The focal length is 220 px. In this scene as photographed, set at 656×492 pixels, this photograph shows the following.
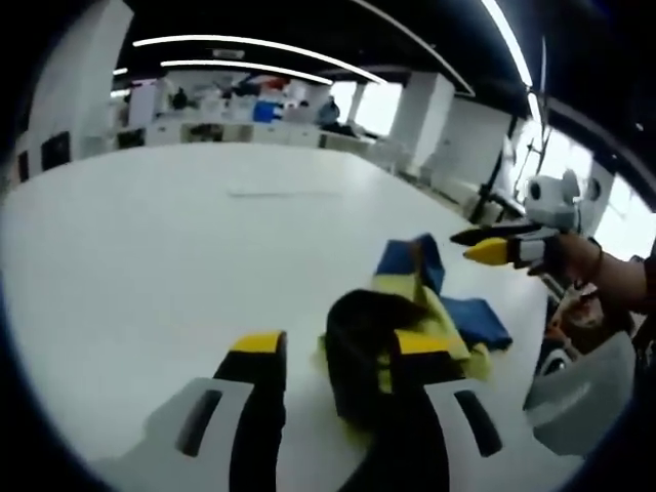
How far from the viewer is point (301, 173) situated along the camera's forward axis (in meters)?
0.615

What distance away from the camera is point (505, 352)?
208mm

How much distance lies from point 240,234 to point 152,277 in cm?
14.6

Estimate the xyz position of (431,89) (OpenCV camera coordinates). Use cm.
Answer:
(184.8, -296.0, 320.5)

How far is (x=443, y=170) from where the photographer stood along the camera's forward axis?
4.299 m

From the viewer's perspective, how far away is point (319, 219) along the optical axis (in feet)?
1.303

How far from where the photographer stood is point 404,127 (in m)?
3.901

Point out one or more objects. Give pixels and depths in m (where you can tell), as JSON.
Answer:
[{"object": "garment", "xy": [410, 318]}, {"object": "big white desk", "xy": [154, 246], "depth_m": 0.218}]

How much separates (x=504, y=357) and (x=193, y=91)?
693.4 centimetres

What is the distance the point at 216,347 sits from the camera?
0.151 m

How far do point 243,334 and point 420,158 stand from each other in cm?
453.0

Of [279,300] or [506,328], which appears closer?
[279,300]

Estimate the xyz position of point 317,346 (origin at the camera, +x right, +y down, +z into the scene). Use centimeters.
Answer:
(-1.8, 9.6, 18.2)

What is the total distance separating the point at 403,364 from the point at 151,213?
40.8 cm

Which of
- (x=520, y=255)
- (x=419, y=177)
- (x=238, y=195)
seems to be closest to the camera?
(x=520, y=255)

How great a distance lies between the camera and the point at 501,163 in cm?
68.1

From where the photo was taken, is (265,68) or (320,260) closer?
(320,260)

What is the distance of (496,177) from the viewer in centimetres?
74.0
